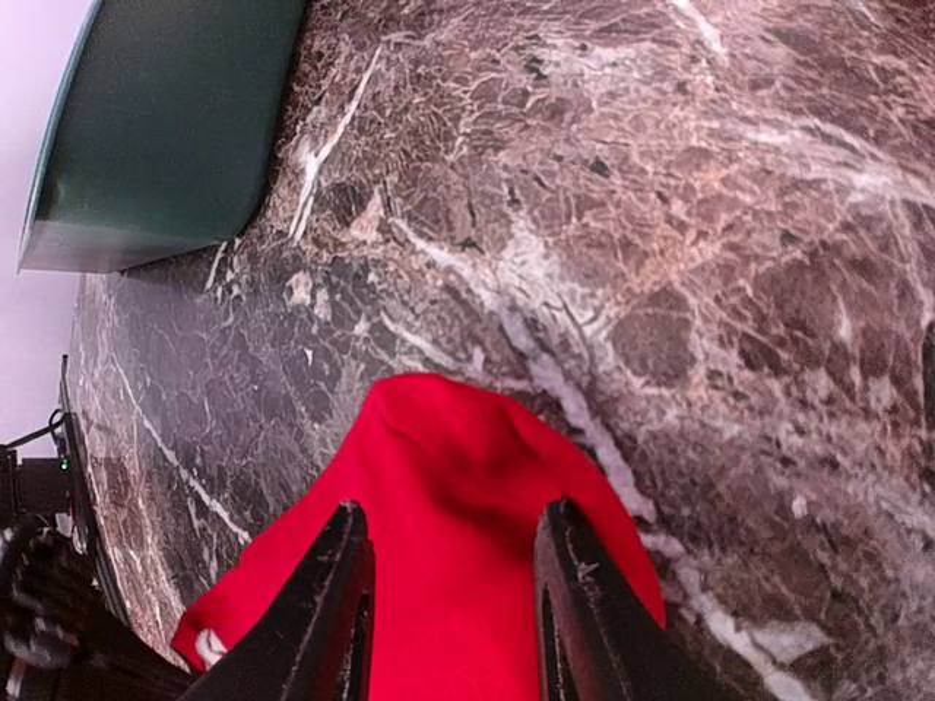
Question: Fingertips to the red fabric located at x=453, y=470: how far? (Unit: mm) Number only.
Answer: 24

